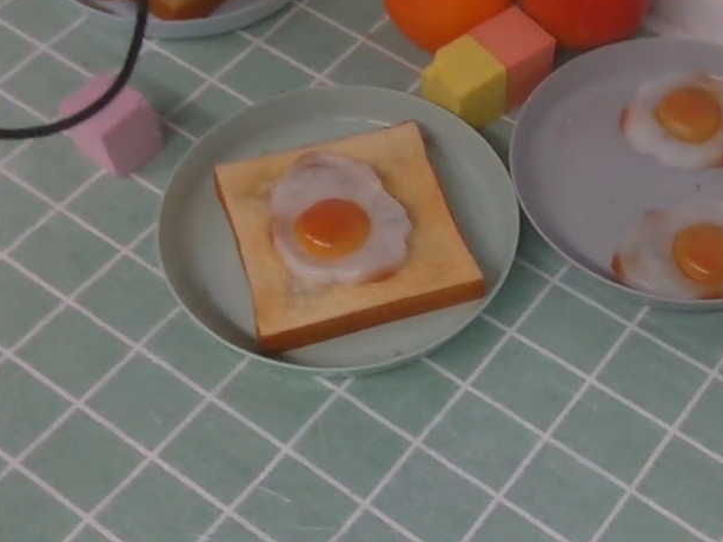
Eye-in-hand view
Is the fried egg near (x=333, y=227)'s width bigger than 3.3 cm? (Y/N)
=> Y.
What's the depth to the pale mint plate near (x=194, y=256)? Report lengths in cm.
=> Looks like 57.4 cm.
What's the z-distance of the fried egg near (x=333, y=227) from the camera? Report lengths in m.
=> Depth: 0.553 m.
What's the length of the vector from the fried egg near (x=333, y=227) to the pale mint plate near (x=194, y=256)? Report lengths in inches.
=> About 3.2 in, straight-line.
